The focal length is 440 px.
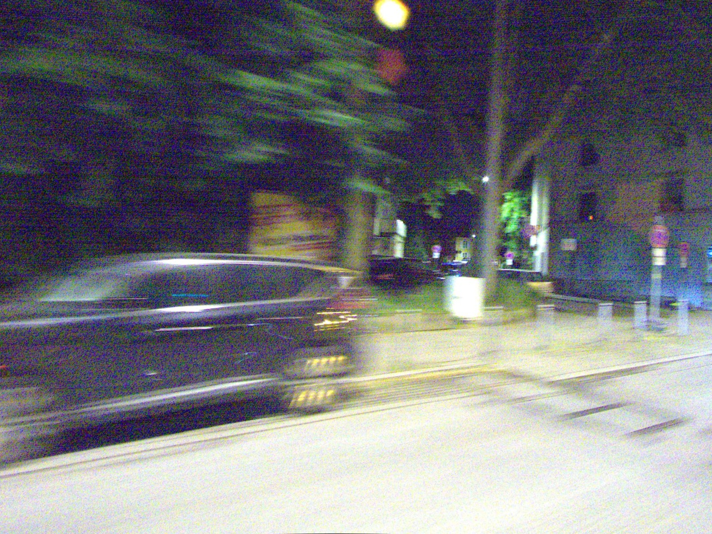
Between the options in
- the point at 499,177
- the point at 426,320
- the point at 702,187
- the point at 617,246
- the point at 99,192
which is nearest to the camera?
the point at 99,192

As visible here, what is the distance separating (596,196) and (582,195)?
108 cm

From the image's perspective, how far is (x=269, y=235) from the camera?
18010 mm

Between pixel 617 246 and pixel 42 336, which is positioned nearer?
pixel 42 336

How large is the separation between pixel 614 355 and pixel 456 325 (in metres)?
3.83

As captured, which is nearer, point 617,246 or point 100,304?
point 100,304

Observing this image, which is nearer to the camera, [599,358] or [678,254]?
[599,358]

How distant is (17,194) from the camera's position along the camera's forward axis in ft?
37.5

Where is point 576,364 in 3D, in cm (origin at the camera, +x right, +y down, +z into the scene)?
(375, 160, 760)

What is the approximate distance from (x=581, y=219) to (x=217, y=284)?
85.2 feet

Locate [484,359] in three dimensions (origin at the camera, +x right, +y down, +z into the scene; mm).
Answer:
(2237, 1550, 7740)

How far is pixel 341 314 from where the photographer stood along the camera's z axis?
4.95 metres

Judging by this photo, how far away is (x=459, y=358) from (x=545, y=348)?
235 centimetres

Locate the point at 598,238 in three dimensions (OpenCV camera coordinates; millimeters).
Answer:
(13478, -1531, 24974)

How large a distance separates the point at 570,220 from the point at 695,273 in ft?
22.2

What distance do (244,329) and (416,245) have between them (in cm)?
4001

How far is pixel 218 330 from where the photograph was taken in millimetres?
4280

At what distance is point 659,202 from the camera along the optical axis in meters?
27.1

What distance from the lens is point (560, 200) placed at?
26991 mm

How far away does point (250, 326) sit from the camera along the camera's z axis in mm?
4382

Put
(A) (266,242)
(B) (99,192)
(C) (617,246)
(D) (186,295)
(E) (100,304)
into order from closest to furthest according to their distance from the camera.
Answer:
(E) (100,304) < (D) (186,295) < (B) (99,192) < (A) (266,242) < (C) (617,246)

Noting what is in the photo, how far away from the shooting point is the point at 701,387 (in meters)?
6.38

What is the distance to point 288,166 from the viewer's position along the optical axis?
28.8 feet
